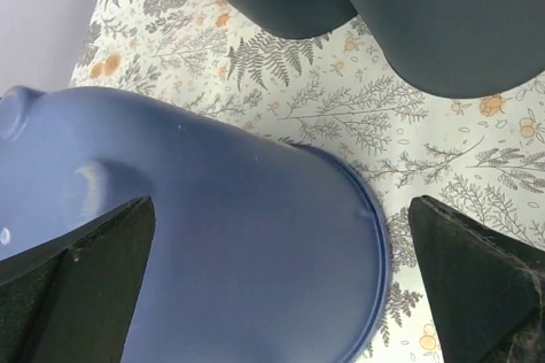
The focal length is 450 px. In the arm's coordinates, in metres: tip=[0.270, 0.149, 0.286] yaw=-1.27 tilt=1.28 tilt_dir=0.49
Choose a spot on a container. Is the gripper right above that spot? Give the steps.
Container: pixel (200, 257)
Spot straight below the gripper: (466, 267)
Gap right in the image ≈ -0.088 m
Gap up in the image ≈ -0.007 m (measured parallel to the ground, though from here the point appears above the landing spot)
Image right, in the arm's axes = (cos(yaw), sin(yaw)) = (cos(-1.27), sin(-1.27)) = (0.296, -0.955)
Image up, in the arm's axes = (-sin(yaw), cos(yaw)) = (0.955, 0.296)
Move = gap right × image right + gap up × image up = -0.088 × (0.296, -0.955) + (-0.007) × (0.955, 0.296) = (-0.033, 0.082) m
Goal = tip + move = (0.270, 0.149) + (-0.033, 0.082) = (0.237, 0.231) m
Distance to move = √((-0.033)² + 0.082²) = 0.088 m
Lined up (within 0.02 m)? 0.088 ≥ 0.02, so no
